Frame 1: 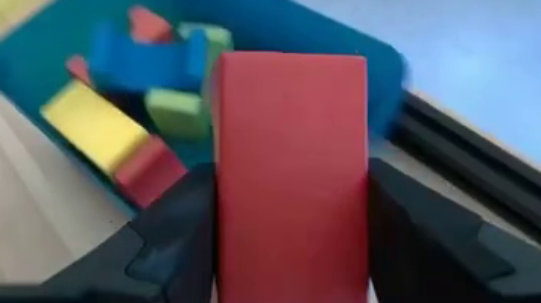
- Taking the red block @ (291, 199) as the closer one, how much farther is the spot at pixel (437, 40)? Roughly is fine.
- Around 130 centimetres, I think.
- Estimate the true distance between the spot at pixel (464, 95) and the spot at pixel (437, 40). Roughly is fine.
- Approximately 20 centimetres.
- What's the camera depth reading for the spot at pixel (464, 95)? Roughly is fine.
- Maybe 130 centimetres.
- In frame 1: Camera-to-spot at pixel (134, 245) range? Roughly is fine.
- Looks like 7 centimetres.
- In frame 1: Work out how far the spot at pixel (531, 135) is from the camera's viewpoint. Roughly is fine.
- About 123 centimetres from the camera.
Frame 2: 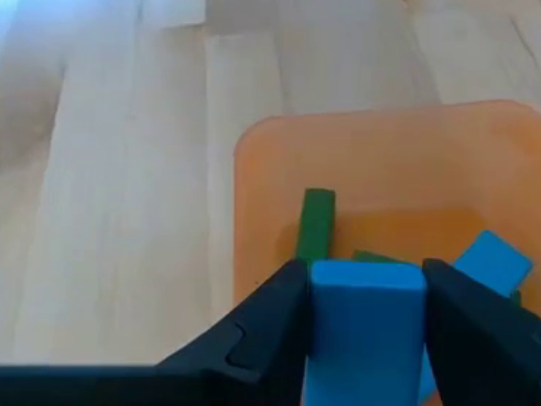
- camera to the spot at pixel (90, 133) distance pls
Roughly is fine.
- It's 29 centimetres away.
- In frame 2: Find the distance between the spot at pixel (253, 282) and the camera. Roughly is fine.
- Around 23 centimetres.
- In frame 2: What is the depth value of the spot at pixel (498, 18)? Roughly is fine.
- I'd estimate 31 centimetres.
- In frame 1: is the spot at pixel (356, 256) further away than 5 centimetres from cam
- Yes.
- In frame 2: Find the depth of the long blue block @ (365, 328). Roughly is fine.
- The depth is 9 centimetres.
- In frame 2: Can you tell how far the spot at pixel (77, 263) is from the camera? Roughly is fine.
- Approximately 24 centimetres.
